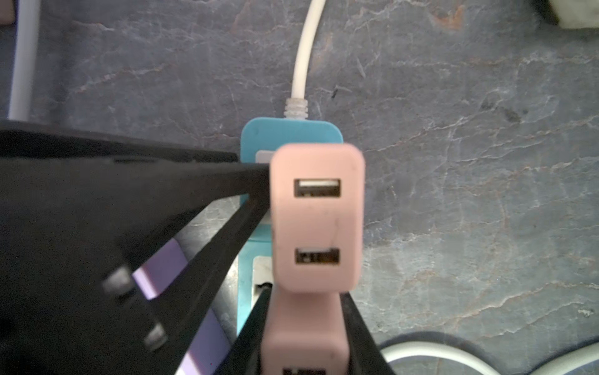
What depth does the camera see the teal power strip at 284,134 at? about 9.8 cm
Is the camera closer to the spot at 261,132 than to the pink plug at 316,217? nope
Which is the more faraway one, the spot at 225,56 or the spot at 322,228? the spot at 225,56
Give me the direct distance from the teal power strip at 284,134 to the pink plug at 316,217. about 5.2 cm
